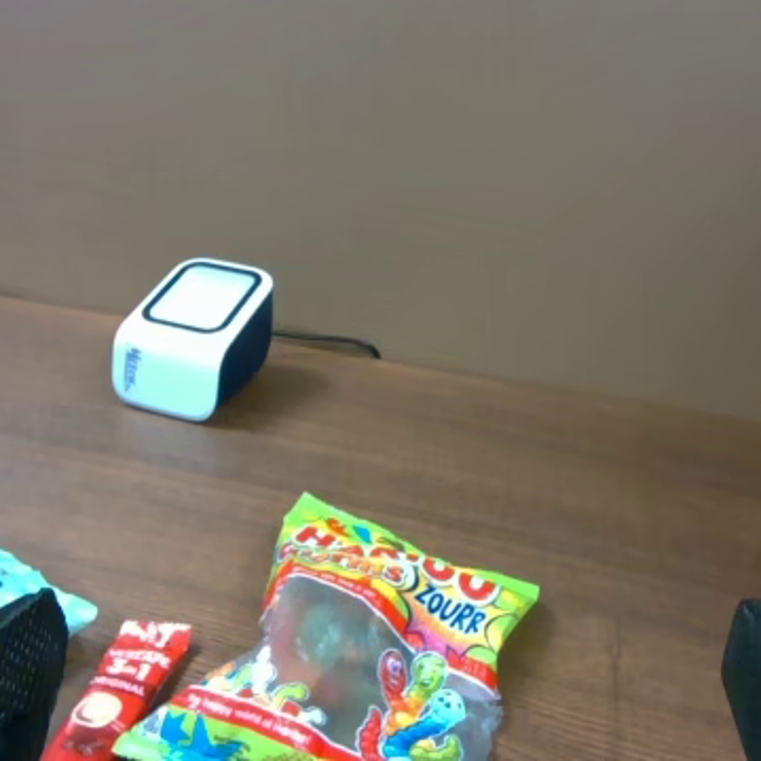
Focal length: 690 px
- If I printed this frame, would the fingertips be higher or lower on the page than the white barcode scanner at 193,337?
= lower
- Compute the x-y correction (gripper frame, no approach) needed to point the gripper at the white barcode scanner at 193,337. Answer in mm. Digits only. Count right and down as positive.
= (-149, 108)
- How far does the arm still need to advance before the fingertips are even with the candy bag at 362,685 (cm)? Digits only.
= 12.6
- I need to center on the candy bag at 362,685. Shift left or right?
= left
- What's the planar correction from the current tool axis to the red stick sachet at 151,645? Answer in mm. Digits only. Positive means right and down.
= (-110, 165)
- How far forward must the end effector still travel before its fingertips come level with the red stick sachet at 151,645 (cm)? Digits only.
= 15.6
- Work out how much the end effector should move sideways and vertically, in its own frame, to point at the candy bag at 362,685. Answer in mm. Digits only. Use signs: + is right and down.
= (-14, 155)
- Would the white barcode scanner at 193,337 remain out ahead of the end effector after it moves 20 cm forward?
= yep
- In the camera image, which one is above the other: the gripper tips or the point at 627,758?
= the gripper tips
